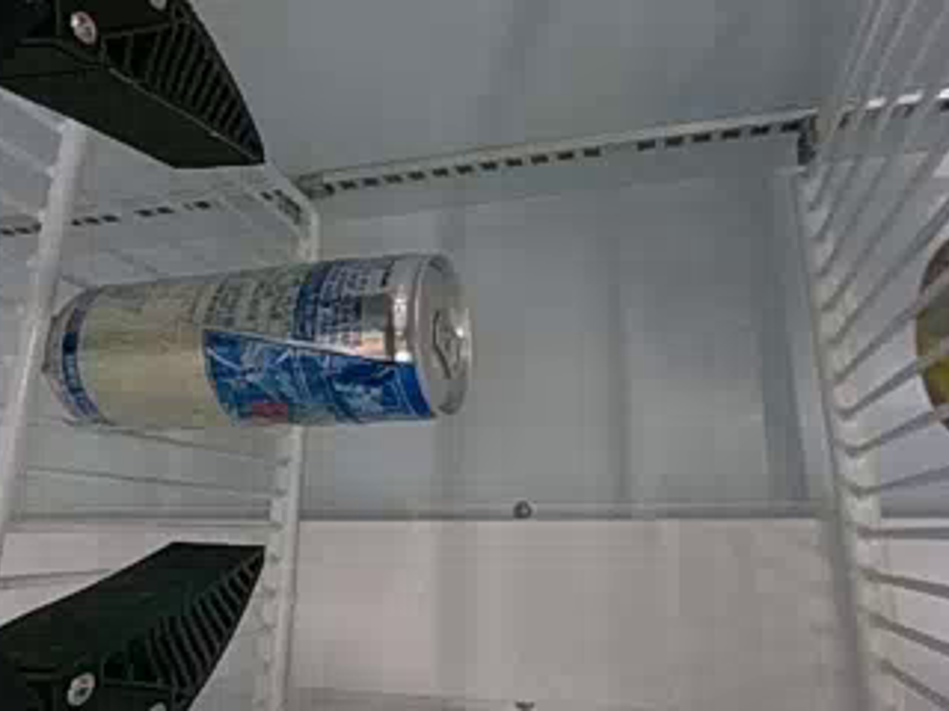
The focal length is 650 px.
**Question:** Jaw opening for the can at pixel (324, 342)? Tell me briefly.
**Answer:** I'd estimate 4.9 cm.

